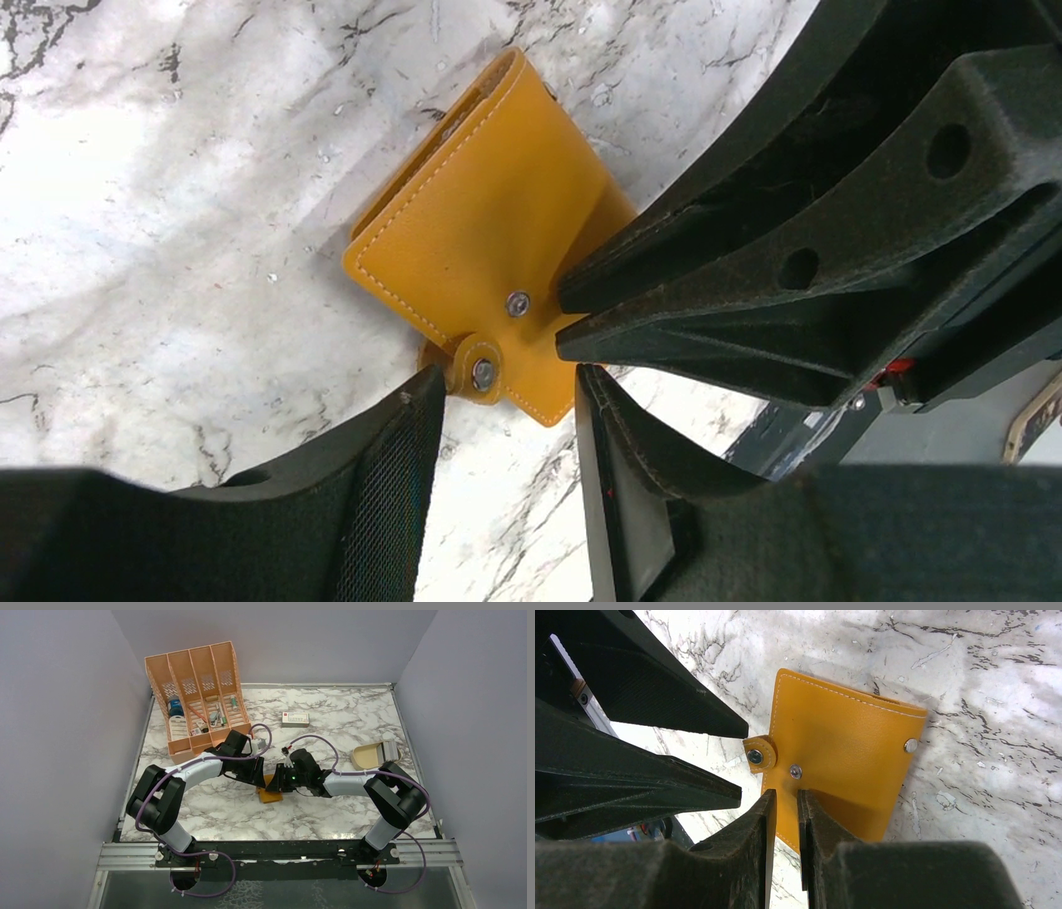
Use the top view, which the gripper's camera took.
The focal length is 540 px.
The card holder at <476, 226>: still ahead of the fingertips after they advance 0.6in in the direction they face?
Yes.
